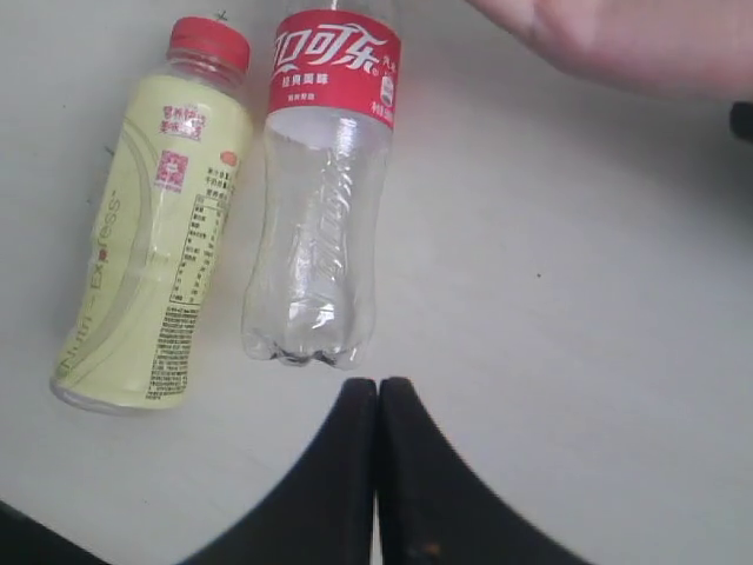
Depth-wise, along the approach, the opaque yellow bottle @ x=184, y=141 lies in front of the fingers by eighteen centimetres.
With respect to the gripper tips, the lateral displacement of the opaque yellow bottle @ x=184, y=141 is nine centimetres left.
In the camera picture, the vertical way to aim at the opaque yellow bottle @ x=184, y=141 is up.
